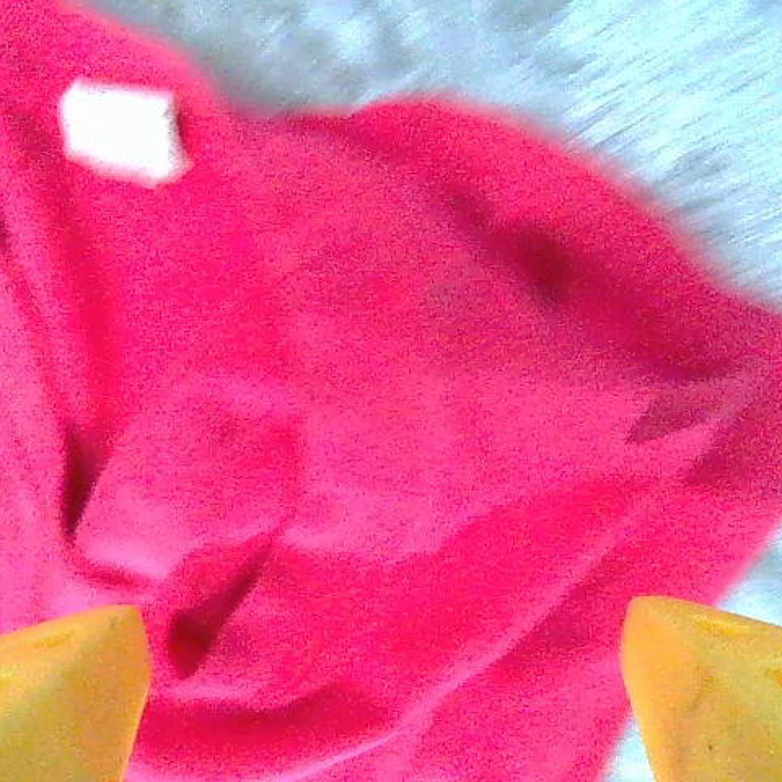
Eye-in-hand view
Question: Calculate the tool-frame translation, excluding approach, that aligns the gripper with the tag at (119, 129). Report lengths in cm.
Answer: 6.2 cm left / 6.4 cm up

